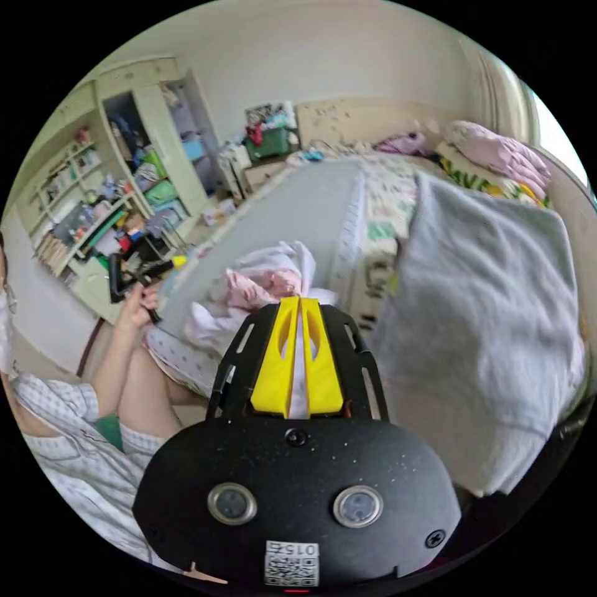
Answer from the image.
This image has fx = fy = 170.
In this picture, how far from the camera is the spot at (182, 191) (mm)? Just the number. 2354
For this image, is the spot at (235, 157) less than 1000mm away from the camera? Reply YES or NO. NO.
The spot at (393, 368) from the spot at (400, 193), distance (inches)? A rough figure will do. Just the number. 44
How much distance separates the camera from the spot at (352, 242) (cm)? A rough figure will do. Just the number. 65
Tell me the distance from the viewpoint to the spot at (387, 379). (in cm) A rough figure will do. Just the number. 23
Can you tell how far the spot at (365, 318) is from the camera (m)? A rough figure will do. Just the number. 0.47
